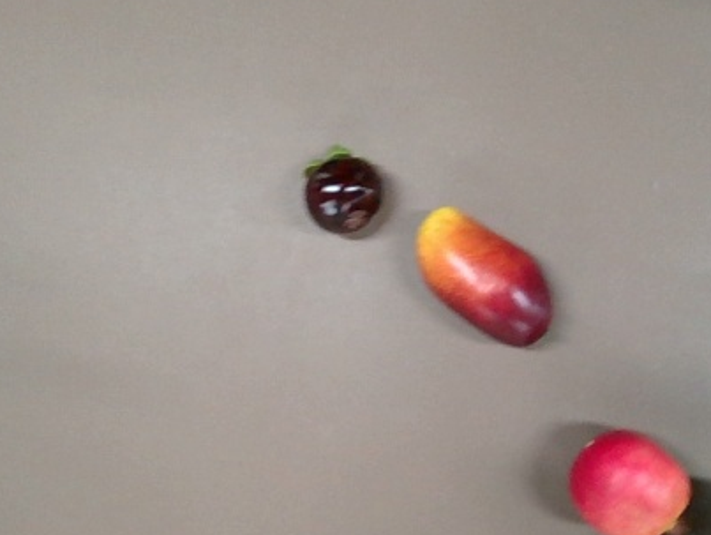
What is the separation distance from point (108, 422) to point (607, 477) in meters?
0.409

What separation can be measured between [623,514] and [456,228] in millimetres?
230

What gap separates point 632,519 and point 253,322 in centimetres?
32.3

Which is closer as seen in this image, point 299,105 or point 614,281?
point 614,281

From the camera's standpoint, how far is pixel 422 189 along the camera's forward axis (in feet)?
1.803

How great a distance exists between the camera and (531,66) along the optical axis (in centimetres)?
54.1

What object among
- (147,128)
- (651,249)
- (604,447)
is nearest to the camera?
(604,447)

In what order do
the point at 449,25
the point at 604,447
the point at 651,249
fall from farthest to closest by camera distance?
the point at 449,25 → the point at 651,249 → the point at 604,447

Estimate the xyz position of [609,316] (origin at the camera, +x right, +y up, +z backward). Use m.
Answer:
(0.194, -0.038, -0.519)

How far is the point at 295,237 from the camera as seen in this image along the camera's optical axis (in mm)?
565

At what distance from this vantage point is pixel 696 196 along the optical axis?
1.686ft

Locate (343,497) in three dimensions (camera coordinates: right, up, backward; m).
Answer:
(-0.010, -0.188, -0.547)

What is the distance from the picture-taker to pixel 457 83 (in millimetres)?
550

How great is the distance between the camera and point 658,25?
1.726 ft

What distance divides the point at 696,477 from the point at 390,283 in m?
0.277

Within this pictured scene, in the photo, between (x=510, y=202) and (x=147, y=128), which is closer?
(x=510, y=202)

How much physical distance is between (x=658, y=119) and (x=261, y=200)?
0.315m

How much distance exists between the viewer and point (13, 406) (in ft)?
1.976

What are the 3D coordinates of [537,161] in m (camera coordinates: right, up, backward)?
(0.140, 0.081, -0.535)

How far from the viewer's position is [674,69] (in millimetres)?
522

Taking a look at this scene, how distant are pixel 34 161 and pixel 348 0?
30.5 centimetres

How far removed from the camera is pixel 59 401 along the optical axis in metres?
0.595

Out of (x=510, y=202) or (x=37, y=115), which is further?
(x=37, y=115)
